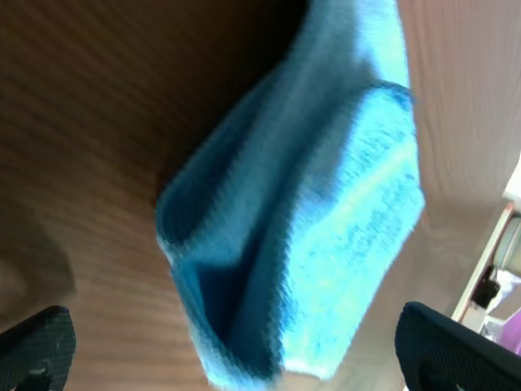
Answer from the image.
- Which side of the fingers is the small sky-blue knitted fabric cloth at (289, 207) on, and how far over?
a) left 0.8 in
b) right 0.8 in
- b) right 0.8 in
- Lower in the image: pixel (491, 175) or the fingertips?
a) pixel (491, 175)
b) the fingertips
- b) the fingertips
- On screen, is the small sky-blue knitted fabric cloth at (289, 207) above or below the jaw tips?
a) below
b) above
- b) above
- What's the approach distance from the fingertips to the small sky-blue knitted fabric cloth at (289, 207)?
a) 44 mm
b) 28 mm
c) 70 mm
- b) 28 mm
